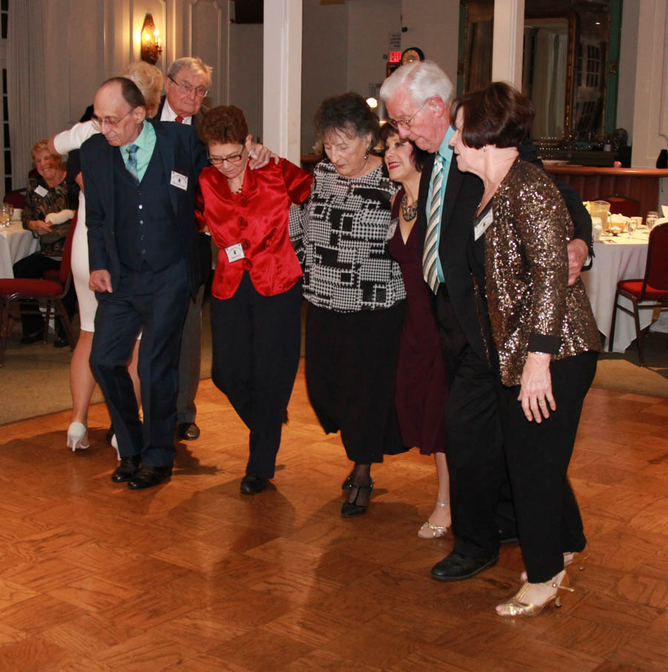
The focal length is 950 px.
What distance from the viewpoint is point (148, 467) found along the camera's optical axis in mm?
3996

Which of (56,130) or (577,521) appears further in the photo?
(56,130)

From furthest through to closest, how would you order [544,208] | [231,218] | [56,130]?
[56,130]
[231,218]
[544,208]

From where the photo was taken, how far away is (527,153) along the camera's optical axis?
2.71 metres

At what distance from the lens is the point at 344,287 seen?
3.53 m

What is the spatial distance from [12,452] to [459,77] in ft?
32.3

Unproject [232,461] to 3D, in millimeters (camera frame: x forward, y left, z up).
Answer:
(4328, 462, -574)

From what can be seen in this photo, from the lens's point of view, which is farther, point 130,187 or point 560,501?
point 130,187

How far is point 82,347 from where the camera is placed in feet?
14.6

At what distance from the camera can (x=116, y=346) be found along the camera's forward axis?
3.93m

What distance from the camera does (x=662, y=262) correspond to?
20.9ft

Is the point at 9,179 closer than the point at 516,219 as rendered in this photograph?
No

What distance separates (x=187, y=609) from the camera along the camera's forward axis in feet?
9.32

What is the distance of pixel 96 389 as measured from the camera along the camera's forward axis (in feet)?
18.5

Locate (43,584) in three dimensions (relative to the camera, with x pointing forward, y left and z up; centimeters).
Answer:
(302, 92, -79)

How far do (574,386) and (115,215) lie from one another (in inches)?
82.3

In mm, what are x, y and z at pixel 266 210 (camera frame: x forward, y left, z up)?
(3729, 267, 495)

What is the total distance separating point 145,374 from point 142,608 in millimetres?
1263

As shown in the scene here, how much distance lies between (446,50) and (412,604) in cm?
1106

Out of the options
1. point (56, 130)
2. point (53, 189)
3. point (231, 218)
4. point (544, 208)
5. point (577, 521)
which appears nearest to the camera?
point (544, 208)

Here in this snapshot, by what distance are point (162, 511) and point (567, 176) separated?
717 cm

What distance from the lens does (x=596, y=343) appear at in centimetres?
261

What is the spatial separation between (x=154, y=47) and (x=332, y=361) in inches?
308
